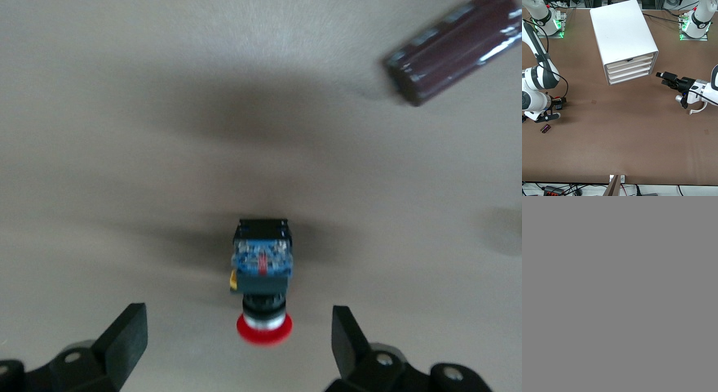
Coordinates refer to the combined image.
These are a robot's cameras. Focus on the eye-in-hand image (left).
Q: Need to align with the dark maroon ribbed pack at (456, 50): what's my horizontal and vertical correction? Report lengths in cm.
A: 10.1 centimetres right / 12.9 centimetres up
